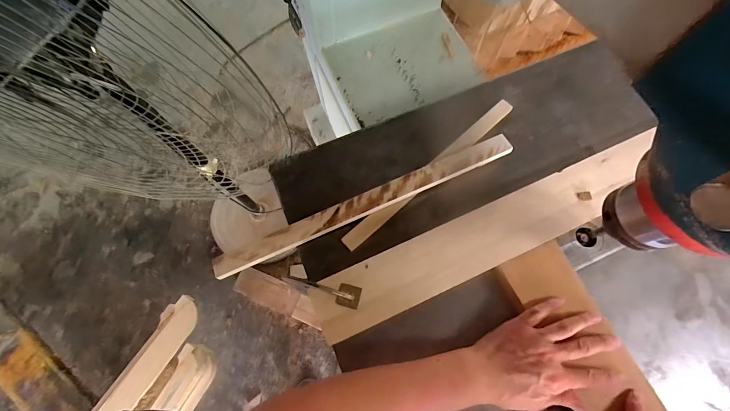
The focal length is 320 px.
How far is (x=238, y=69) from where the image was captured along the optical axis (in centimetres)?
173.9

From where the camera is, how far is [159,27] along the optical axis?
142.9 cm

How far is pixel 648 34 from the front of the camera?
0.22 m

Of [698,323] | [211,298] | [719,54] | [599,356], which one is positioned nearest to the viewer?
[719,54]

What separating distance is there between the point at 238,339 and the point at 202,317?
18.2cm

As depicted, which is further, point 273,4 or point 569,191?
point 273,4

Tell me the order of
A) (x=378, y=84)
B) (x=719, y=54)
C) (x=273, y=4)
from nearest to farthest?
(x=719, y=54) → (x=378, y=84) → (x=273, y=4)

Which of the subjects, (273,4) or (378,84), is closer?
(378,84)

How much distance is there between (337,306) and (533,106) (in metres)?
0.45

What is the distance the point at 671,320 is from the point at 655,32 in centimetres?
41.0

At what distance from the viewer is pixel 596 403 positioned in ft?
1.24

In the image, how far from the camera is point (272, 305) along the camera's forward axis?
4.307ft

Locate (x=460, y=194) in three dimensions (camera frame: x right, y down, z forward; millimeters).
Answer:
(146, -16, 490)

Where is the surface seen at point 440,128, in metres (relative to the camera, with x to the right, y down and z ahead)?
(0.127, -0.129, 0.543)

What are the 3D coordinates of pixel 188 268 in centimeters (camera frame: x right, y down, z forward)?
(-78.5, 28.1, 143.1)

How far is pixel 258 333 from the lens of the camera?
132.9 cm

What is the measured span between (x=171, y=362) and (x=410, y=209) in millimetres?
1071

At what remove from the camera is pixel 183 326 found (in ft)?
3.61

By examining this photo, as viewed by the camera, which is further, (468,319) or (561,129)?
(561,129)

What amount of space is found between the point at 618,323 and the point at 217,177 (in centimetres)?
105.3

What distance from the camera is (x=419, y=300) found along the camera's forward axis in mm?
437

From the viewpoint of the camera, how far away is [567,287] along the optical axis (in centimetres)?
41.4

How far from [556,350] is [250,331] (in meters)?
1.24
